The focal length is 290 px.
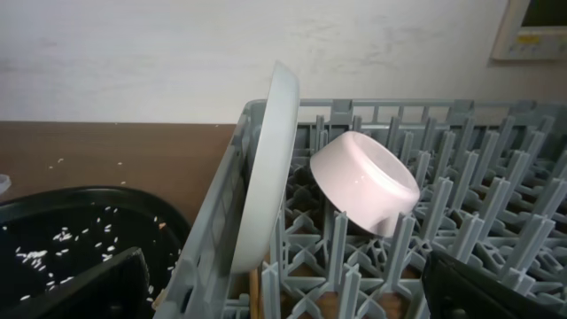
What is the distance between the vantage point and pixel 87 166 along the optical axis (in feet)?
1.618

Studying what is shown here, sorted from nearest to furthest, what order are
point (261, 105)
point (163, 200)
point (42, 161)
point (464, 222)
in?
point (464, 222) → point (163, 200) → point (261, 105) → point (42, 161)

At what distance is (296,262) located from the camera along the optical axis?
28.4 cm

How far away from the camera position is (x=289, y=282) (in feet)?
0.868

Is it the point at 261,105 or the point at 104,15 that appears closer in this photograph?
the point at 261,105

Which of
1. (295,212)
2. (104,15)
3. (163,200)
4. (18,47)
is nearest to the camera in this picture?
(295,212)

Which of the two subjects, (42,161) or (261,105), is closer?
(261,105)

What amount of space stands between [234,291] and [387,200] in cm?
16.4

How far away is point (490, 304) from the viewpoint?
6.5 centimetres

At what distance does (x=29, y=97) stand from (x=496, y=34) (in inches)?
38.54

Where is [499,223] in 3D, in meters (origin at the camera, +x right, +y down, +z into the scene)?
(0.251, 0.075, 0.328)

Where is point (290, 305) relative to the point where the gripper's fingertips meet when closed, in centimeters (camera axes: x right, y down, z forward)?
(0.8, 9.4, 15.6)

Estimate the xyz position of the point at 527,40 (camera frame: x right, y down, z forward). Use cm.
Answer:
(44.8, -21.5, 51.8)

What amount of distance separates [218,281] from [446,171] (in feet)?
1.158

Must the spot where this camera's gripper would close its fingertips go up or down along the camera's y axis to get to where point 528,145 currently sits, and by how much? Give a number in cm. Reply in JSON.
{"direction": "up", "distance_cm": 5.2}

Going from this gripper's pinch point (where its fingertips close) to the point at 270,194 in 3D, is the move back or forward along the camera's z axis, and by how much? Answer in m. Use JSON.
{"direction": "forward", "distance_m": 0.068}

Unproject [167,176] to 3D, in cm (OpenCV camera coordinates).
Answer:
(-18.2, 3.0, 46.2)

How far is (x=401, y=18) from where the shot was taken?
1.708ft

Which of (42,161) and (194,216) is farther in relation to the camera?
(42,161)

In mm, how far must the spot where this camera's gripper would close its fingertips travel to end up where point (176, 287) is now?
108

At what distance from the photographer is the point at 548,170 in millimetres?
429

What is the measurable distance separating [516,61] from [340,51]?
335 mm

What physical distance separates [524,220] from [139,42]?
0.689 m

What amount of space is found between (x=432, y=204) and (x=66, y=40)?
0.718 metres

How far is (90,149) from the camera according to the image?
0.546m

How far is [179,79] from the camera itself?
60.3 cm

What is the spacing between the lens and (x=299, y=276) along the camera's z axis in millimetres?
277
